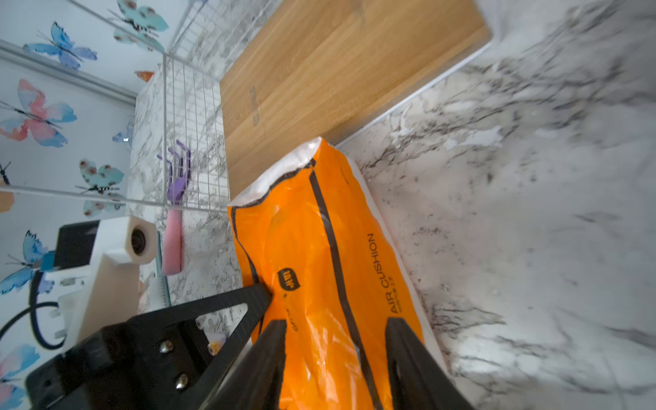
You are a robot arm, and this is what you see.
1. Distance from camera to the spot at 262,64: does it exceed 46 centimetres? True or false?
false
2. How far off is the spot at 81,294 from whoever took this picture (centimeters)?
approx. 13.2 centimetres
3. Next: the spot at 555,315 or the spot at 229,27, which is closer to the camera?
the spot at 555,315
